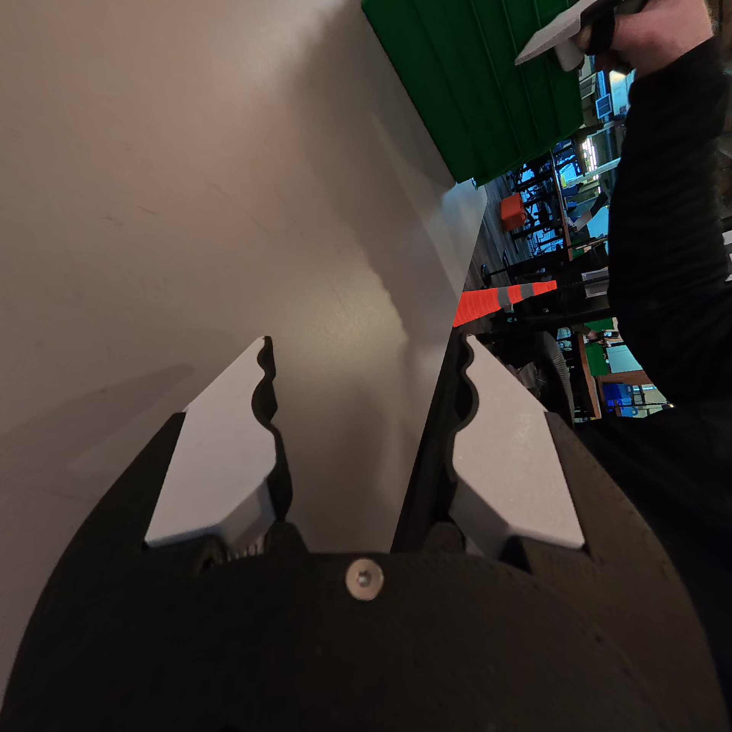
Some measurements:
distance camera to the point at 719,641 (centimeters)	22
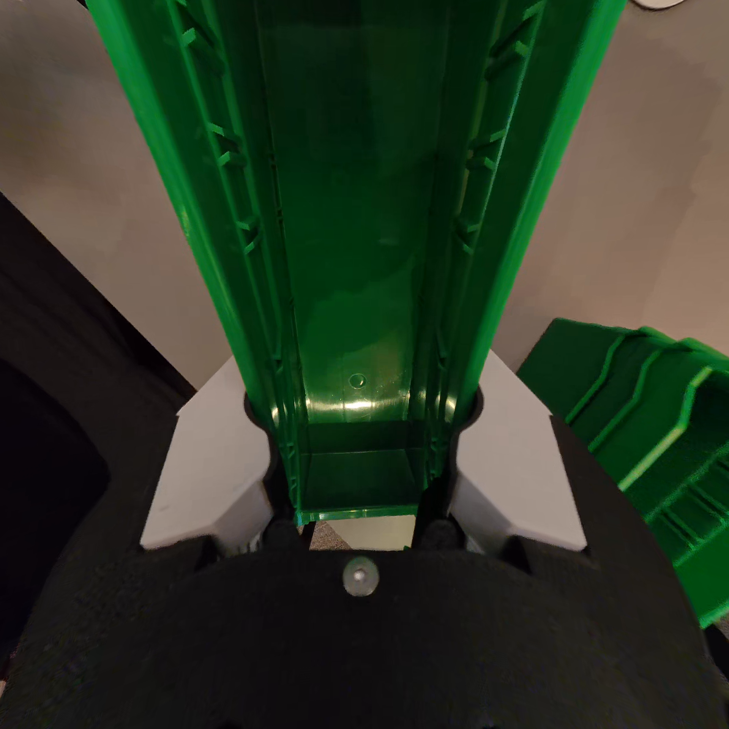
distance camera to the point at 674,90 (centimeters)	21
